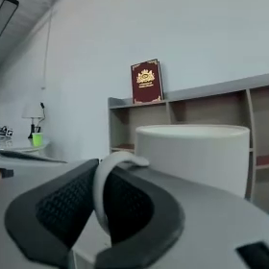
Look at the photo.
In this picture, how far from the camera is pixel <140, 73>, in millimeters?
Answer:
I'd estimate 717 mm.
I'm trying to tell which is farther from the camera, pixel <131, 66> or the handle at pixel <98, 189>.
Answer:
Pixel <131, 66>, I'd say.
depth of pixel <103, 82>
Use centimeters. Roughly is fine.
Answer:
About 92 cm from the camera.
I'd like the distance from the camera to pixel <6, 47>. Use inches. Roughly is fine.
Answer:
Depth: 76 in.
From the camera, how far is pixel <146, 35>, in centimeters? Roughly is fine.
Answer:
I'd estimate 73 cm.
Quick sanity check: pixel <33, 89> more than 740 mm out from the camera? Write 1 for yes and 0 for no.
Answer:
1
